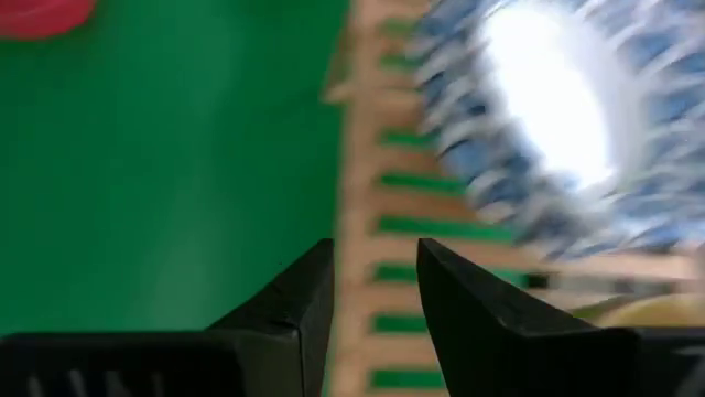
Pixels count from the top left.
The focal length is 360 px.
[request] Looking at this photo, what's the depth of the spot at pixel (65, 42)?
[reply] 36.0 centimeters
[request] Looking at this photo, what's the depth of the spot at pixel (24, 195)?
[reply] 31.6 centimeters
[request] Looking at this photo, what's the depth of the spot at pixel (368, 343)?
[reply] 19.2 centimeters
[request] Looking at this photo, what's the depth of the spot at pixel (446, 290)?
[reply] 8.4 centimeters
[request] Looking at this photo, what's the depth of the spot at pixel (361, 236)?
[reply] 20.7 centimeters
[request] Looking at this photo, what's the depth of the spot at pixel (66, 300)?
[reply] 30.2 centimeters
